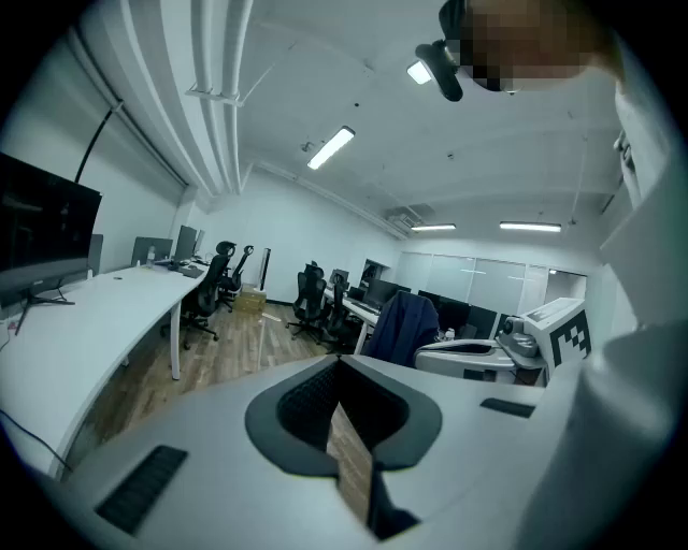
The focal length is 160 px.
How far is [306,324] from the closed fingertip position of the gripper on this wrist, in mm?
2738

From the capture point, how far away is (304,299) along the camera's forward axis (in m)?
2.373

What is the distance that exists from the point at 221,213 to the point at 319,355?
3182 millimetres

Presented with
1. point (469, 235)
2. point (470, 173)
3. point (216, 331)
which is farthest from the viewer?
point (469, 235)

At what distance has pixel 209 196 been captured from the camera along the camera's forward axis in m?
2.299

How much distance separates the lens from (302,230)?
3627 millimetres

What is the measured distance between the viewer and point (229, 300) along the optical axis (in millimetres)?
2687

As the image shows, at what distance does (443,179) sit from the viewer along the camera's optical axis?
2.738 metres

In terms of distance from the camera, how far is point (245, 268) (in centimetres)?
311.9

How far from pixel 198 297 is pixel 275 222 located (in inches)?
95.11

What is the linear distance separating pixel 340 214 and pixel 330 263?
4.321 feet

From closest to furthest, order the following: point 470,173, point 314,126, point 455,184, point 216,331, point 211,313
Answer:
point 211,313 → point 216,331 → point 314,126 → point 470,173 → point 455,184

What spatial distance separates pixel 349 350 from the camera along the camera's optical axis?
2.327 metres

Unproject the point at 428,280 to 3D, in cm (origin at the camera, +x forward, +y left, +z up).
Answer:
(423.4, -242.8, -17.4)

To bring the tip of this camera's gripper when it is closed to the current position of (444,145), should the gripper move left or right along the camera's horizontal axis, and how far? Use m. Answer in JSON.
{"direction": "right", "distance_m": 1.599}

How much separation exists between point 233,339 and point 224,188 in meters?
2.850

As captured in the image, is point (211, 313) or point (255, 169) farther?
point (255, 169)

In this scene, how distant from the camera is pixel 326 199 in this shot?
3776 millimetres

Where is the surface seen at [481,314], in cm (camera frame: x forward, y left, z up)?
(151.3, -161.4, -46.0)

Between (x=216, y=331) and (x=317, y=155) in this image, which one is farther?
(x=317, y=155)

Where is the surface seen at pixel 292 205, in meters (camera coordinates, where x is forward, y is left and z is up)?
(3.405, 1.103, 1.560)

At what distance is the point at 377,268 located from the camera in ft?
17.897

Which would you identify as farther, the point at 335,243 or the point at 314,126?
the point at 335,243

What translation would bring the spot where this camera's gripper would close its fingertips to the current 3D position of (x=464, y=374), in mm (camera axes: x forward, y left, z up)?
(7, -108, -41)

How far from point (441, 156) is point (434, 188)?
1094mm

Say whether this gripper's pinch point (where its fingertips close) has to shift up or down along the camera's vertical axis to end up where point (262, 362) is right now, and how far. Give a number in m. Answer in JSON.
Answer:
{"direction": "down", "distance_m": 0.911}

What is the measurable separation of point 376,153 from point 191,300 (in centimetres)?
348.7
